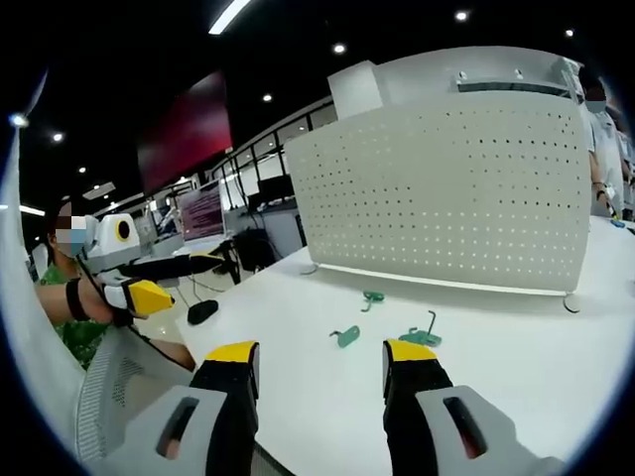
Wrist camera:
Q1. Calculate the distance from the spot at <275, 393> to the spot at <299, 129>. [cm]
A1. Roughly 442.5 centimetres.

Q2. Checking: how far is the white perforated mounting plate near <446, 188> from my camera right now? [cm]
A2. 31.8 centimetres, roughly.

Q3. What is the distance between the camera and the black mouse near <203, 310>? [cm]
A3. Its depth is about 46.0 centimetres.

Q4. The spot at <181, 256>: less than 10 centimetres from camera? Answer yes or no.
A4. no

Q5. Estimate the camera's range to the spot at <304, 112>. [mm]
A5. Estimated at 3537 millimetres.

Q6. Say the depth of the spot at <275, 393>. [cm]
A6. The spot at <275, 393> sits about 23.6 centimetres away.

